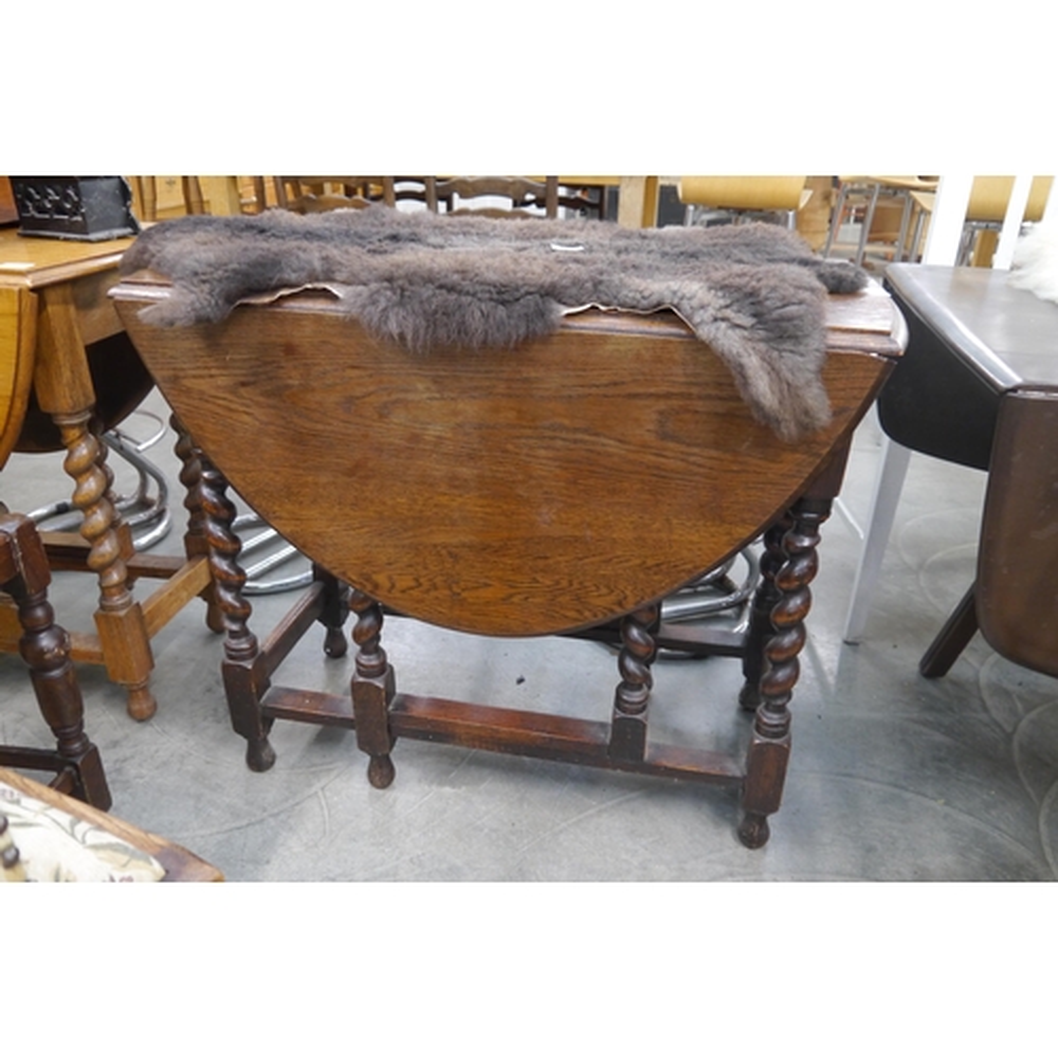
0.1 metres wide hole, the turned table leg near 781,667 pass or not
Yes.

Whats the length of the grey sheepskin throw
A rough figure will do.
0.9 metres.

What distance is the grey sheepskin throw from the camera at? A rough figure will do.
1.5 metres.

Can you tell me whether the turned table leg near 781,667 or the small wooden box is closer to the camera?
The turned table leg.

